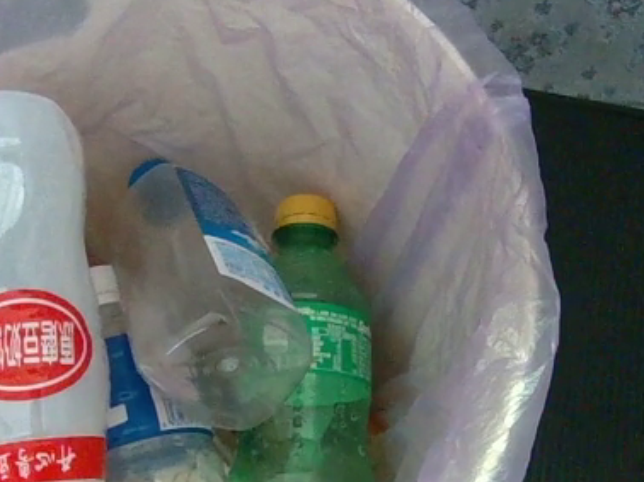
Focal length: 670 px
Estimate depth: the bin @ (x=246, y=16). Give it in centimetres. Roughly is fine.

approximately 27 cm

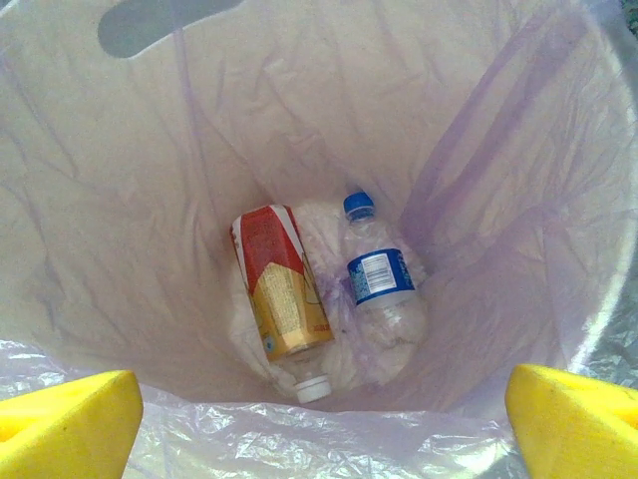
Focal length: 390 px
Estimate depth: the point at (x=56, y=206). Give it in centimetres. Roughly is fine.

approximately 21 cm

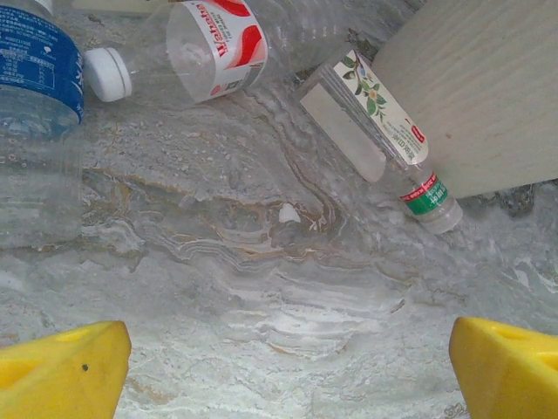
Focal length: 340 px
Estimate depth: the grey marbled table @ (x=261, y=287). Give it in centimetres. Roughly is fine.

approximately 28 cm

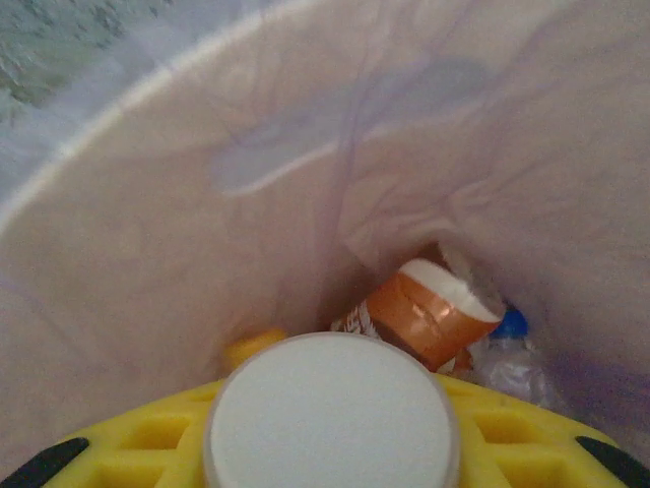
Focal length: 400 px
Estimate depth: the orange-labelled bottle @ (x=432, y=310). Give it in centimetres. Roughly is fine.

approximately 20 cm

